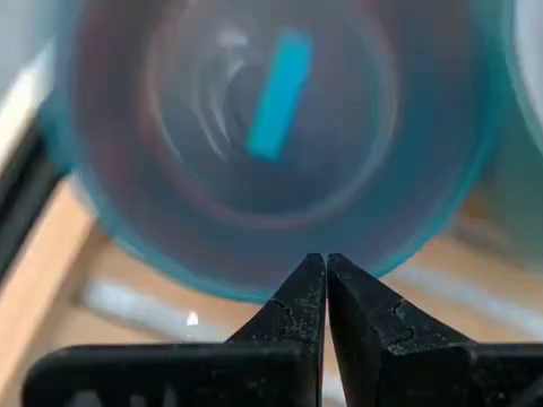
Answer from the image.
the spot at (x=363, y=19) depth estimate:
14.7 centimeters
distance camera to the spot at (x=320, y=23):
15.0 centimeters
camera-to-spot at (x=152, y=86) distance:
14.9 centimeters
